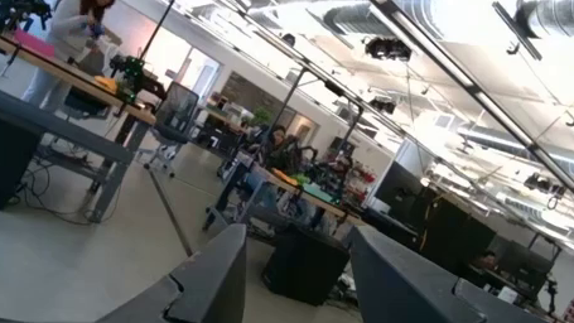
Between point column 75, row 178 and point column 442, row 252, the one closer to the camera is point column 75, row 178.
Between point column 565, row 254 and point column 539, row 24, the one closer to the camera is point column 539, row 24.
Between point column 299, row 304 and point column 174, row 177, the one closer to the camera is point column 299, row 304.
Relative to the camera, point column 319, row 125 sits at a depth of 5.0 m.
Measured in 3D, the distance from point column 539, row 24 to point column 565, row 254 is 3.1 m.
